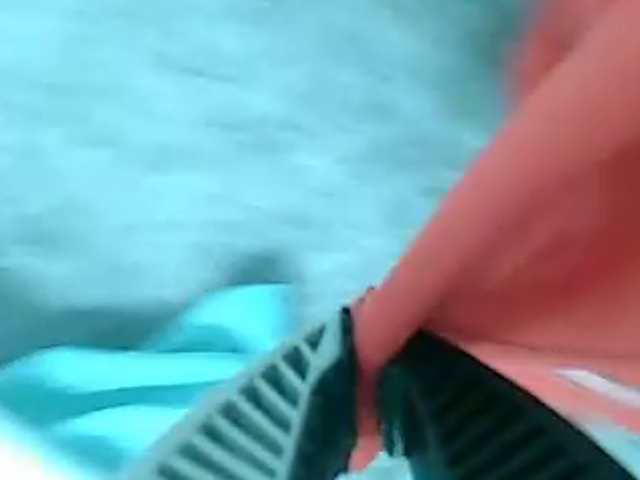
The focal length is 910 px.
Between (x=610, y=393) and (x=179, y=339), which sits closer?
(x=610, y=393)

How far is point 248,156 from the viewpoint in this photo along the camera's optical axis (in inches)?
10.00

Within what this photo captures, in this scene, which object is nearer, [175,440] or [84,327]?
[175,440]

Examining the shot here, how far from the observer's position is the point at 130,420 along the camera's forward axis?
0.261 m

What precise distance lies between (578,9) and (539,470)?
14.7 cm

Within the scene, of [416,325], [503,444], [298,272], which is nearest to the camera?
[503,444]

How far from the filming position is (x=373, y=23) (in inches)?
9.23

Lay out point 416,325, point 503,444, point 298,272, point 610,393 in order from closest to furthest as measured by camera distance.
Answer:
point 503,444 → point 416,325 → point 610,393 → point 298,272

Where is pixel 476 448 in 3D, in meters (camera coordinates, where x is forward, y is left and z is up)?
(0.102, -0.018, -0.023)

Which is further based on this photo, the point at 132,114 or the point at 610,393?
the point at 132,114

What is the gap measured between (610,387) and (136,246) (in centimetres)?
13.8

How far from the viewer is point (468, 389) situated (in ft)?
0.374

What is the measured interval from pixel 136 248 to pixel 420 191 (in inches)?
3.35

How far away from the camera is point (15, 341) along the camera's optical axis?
29.0 cm

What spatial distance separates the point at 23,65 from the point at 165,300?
0.077 meters

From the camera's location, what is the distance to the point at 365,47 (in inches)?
9.32

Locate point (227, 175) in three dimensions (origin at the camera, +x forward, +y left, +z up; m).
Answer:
(0.257, 0.025, 0.018)

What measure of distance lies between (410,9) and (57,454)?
0.484 feet

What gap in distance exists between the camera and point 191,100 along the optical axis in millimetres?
255

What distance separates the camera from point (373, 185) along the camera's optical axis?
0.245 meters

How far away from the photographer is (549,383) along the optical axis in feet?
0.734

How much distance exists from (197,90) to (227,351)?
0.238 feet

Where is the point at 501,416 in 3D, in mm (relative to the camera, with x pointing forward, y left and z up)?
(107, -21, -21)
